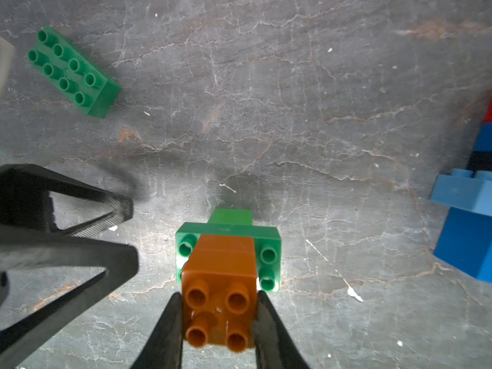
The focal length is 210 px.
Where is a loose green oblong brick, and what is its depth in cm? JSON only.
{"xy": [73, 72], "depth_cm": 15.8}
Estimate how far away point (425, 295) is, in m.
0.167
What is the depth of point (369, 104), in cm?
15.4
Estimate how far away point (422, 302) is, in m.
0.168
